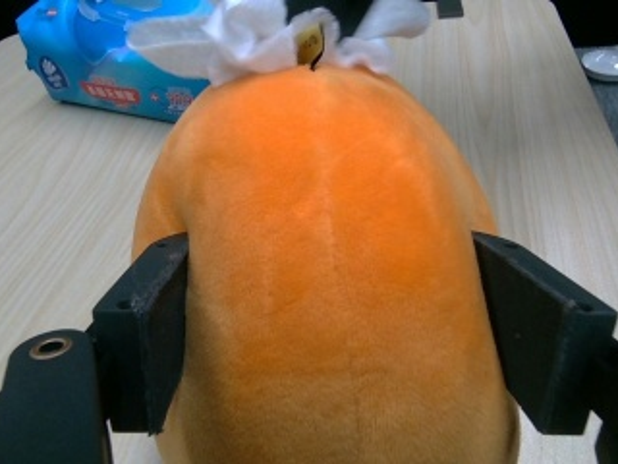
Input: Give me the direct distance from the spot at pixel (x=184, y=391) to the small dark stem at (x=319, y=47).
Output: approximately 7.9cm
Input: Is the small dark stem at (x=319, y=47) or is the orange plush toy at (x=323, y=261) the farther one from the camera?
Output: the small dark stem
Input: distance from camera to the spot at pixel (x=157, y=149)?
Output: approximately 29.0cm
Input: Let me check the distance from the spot at pixel (x=371, y=296) to the orange plush toy at (x=323, y=261).
Output: approximately 1.0cm
